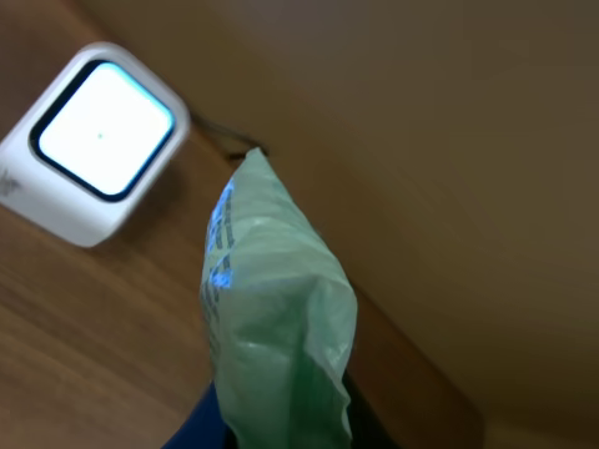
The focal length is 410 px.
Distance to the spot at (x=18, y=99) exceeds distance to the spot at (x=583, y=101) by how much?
6.0 centimetres
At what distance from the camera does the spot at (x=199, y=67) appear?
35.1 centimetres
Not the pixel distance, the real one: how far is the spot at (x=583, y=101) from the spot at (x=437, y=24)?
9.8 centimetres
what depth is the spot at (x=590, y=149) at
26.6 centimetres
